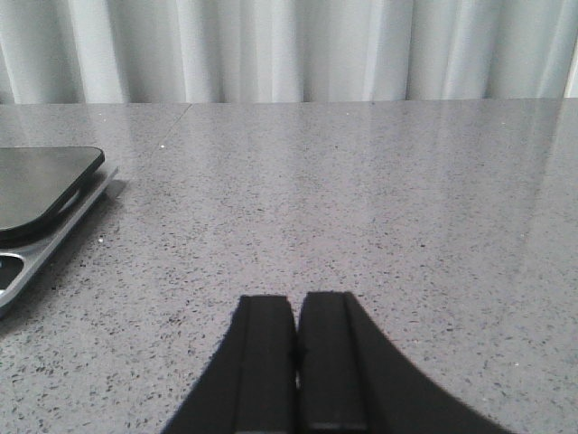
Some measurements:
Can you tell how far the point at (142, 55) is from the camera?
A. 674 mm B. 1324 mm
A. 674 mm
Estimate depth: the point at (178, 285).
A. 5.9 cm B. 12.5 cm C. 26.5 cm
C. 26.5 cm
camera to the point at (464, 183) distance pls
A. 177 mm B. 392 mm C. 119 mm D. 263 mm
B. 392 mm
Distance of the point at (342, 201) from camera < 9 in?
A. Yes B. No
B. No
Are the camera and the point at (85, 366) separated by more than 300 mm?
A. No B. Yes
A. No
